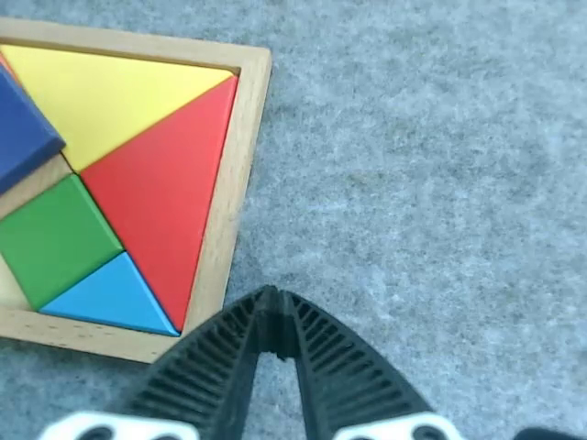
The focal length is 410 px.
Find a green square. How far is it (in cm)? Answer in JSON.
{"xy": [55, 238], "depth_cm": 14.0}
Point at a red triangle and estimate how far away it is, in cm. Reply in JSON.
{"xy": [166, 203], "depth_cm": 14.3}
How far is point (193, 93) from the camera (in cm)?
15.3
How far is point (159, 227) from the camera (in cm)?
14.1
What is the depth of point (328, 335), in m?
0.099
